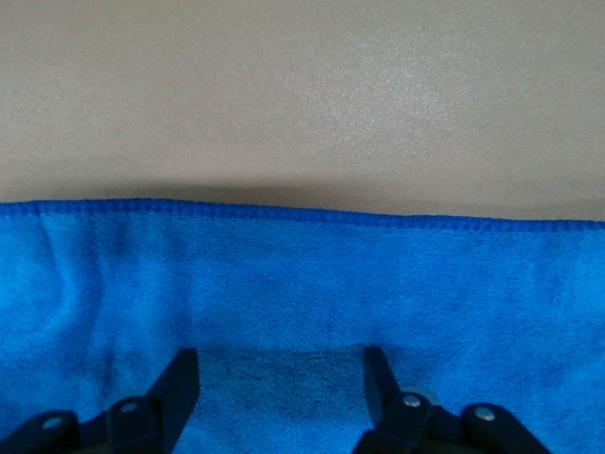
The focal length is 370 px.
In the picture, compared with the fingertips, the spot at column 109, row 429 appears lower.
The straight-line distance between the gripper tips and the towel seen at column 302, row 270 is 2 inches.
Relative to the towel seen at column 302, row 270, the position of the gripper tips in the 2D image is lower.
